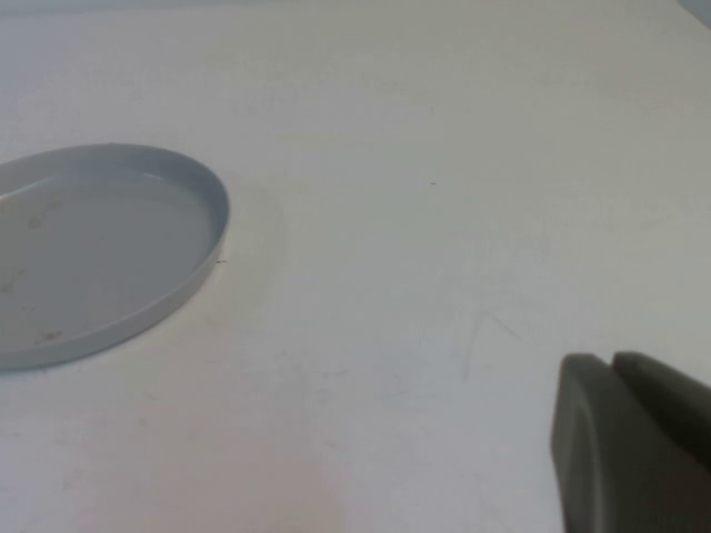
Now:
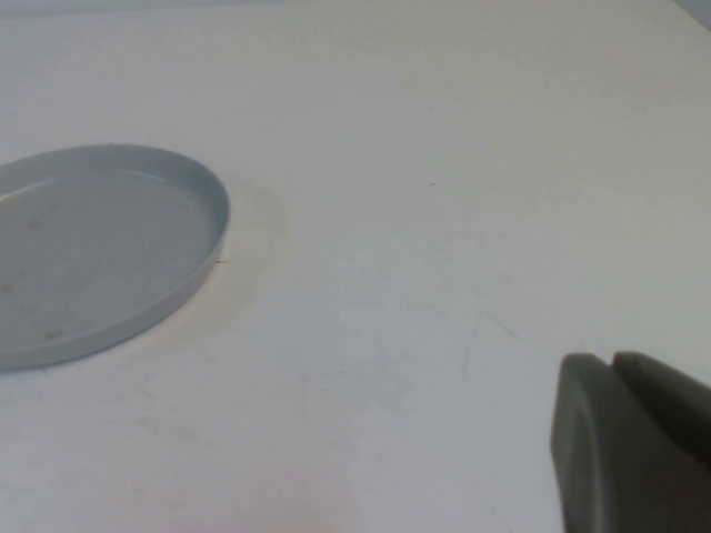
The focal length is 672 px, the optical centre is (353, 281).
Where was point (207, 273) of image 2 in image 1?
[207, 273]
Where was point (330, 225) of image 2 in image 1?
[330, 226]
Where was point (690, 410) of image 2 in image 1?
on the gripper
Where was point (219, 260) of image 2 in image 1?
[219, 260]
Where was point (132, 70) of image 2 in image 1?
[132, 70]
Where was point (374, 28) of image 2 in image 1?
[374, 28]
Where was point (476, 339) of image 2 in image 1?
[476, 339]
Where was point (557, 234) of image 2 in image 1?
[557, 235]
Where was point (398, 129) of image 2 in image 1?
[398, 129]
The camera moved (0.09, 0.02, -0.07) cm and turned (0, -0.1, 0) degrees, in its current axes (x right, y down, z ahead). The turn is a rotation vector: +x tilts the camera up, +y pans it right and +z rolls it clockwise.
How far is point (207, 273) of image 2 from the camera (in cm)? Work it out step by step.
Match in image 1: (207, 273)
Lens distortion: small
Corrected for the turn = (207, 273) rotated by (0, 0.1, 0) degrees = (208, 273)
Parallax in x = 208 − 207 = 1 px, too small to triangulate
Depth by eye ≈ 36.7 cm
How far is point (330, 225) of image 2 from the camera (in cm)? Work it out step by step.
Match in image 1: (330, 226)
Lens distortion: small
Corrected for the turn = (330, 226) rotated by (0, 0.1, 0) degrees = (331, 226)
Parallax in x = 331 − 330 = 1 px, too small to triangulate
Depth by eye ≈ 40.3 cm
